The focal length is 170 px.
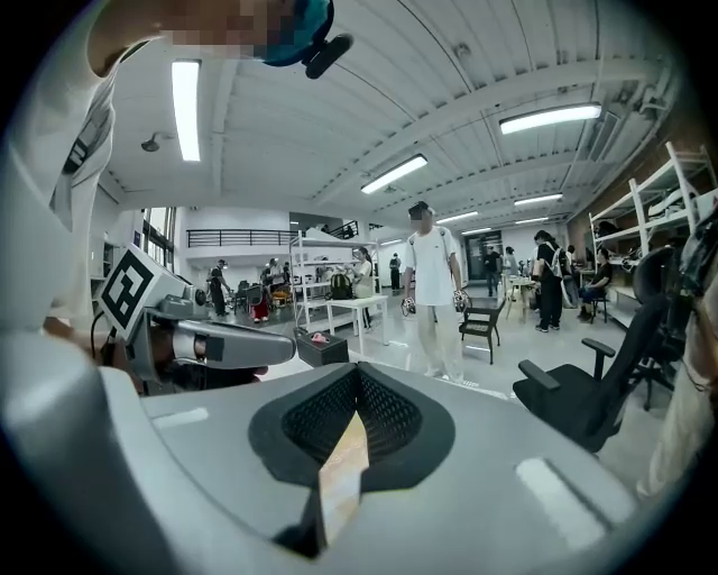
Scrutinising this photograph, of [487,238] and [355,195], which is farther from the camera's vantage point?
[487,238]

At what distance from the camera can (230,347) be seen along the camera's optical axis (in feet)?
0.39

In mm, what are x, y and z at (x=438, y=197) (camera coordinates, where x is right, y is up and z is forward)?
(1828, 1973, 3467)

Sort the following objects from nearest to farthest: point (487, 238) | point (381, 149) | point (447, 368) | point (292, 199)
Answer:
point (447, 368)
point (381, 149)
point (292, 199)
point (487, 238)

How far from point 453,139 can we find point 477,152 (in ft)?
1.93

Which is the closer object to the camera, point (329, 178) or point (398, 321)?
point (329, 178)

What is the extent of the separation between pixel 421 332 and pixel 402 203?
3.77 meters

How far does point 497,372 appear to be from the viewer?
1317mm

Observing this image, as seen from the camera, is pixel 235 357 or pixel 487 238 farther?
pixel 487 238

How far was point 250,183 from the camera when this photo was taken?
99.30 inches

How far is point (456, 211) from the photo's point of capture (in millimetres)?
4722

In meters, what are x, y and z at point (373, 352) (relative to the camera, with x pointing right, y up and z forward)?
(0.202, -0.983, 2.298)

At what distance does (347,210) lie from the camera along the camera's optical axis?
168.44 inches

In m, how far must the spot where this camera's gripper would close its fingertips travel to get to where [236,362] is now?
0.10

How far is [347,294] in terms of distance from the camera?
254.1cm

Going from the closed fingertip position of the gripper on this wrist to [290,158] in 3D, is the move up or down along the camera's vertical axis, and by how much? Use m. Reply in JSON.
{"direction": "up", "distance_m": 1.901}

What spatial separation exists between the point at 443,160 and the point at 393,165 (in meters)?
0.88

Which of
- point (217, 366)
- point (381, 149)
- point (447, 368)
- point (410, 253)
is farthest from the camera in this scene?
point (381, 149)

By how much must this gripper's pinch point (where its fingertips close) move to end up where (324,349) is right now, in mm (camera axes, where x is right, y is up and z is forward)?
(-110, -179, 452)

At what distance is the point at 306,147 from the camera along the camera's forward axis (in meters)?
1.94

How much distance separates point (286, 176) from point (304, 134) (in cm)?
108.3

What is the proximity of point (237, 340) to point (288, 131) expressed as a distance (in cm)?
249.4

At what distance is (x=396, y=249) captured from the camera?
5255mm

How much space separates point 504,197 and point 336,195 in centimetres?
453.1

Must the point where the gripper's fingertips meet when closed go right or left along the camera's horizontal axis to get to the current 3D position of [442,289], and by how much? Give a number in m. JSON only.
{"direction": "right", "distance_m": 0.728}

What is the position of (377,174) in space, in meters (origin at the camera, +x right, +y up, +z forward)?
(0.341, 1.959, 2.770)

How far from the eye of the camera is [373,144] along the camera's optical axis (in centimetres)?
199.9
